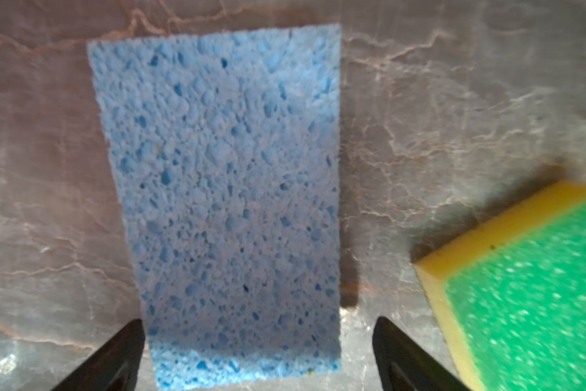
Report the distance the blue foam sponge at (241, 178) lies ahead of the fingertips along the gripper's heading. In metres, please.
around 0.01 m
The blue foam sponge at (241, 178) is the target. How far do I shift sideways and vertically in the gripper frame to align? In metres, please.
0.01 m left / 0.06 m up
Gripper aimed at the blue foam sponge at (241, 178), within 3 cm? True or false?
false
